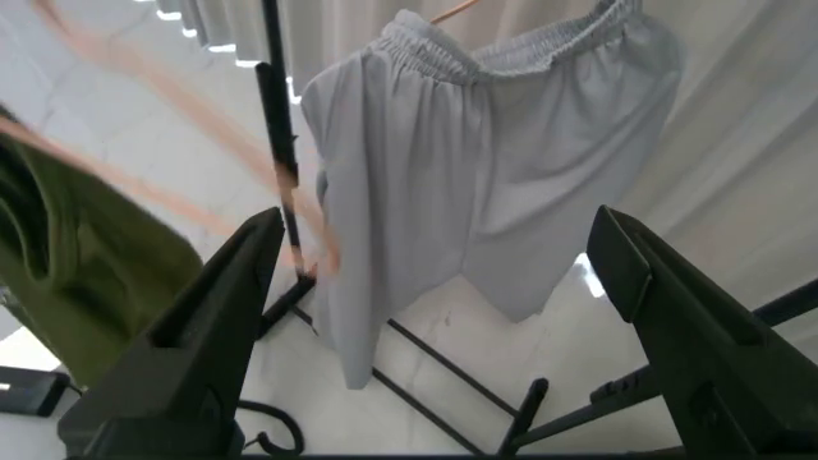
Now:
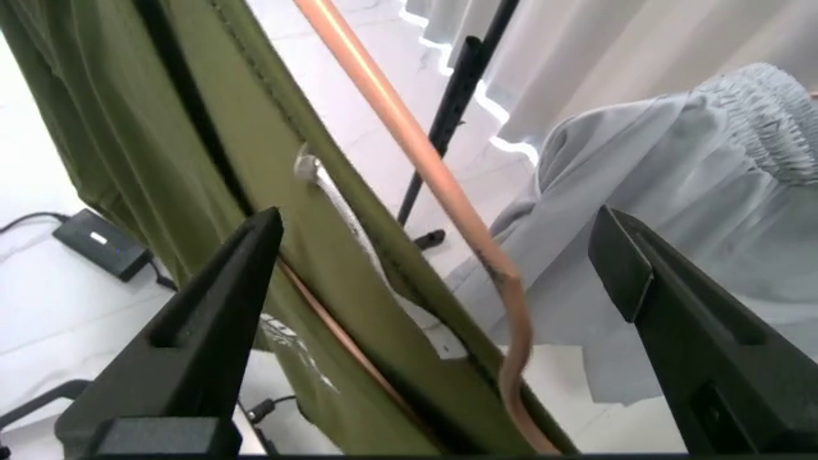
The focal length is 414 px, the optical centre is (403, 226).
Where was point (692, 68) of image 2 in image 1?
[481, 24]
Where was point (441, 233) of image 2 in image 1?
hidden
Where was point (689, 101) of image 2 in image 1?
[363, 53]
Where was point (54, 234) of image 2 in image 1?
out of view
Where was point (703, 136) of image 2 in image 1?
[384, 73]
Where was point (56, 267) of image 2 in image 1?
out of view
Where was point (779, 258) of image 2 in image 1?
[523, 141]
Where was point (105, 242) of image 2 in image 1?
[8, 387]
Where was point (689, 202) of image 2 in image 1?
[412, 124]
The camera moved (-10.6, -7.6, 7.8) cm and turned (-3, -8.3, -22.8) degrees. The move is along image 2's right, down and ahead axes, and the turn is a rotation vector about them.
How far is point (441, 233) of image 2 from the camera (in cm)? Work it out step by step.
Match in image 1: hidden, so can't triangulate
Depth ≈ 125.1 cm
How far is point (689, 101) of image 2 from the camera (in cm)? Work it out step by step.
Match in image 1: (363, 53)
Lens distortion: small
Corrected for the turn = (363, 53) rotated by (3, 8.3, 22.8) degrees = (498, 36)
Shift in x = 498 − 689 = -191 px
Pixels from centre = 498 − 403 = 95 px
Depth = (focal length × move right − pixels from centre × move ahead) ÷ shift = (414 × (-10.6) − 95 × 7.8) ÷ (-191) = (-4388.4 − 741) ÷ (-191) = -5129.4 ÷ (-191) = 26.9 cm
